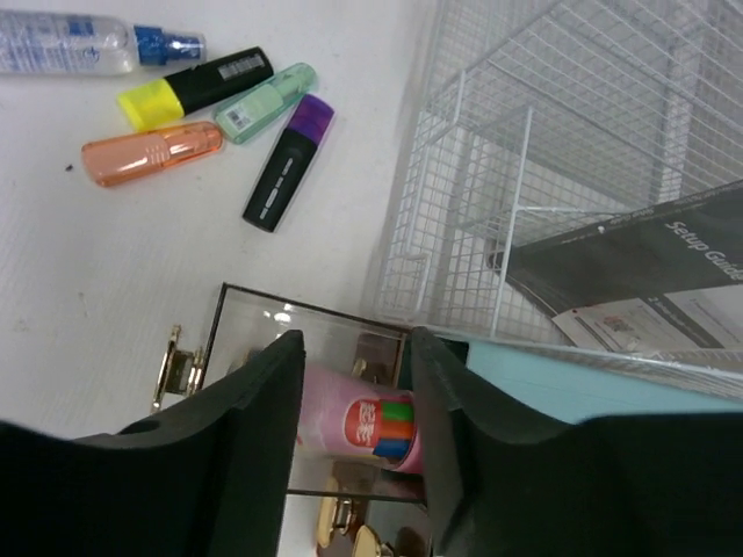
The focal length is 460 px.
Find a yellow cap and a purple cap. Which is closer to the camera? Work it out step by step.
Yellow cap: at (151, 105), depth: about 29.0 cm
Purple cap: at (314, 115), depth: about 33.2 cm
Comparison: 29.0 < 33.2
Answer: yellow cap
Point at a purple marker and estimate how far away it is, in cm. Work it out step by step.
Position in the image: (297, 144)
Edge pixels: (255, 226), (320, 100)
Span in the image = sqrt((320 - 255)^2 + (226 - 100)^2) = 142 px
Real span: about 10.5 cm
Depth = focal length * real span / span in the image = 460 * 10.5 / 142 = 34.0 cm
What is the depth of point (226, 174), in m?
0.32
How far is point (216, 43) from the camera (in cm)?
32.4
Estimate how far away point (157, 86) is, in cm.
29.4
